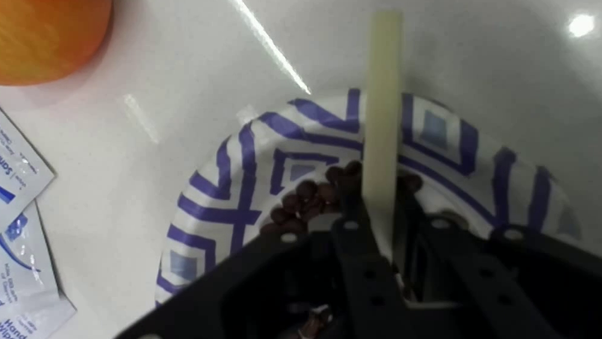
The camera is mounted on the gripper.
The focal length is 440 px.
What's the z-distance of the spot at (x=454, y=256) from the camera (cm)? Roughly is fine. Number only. 11
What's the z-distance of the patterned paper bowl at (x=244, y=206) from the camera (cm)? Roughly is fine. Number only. 18
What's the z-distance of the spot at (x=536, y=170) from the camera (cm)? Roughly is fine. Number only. 15
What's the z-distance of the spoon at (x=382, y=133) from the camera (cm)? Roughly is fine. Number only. 15
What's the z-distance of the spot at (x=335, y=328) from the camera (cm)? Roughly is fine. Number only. 9
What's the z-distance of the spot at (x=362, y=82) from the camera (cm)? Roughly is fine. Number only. 19
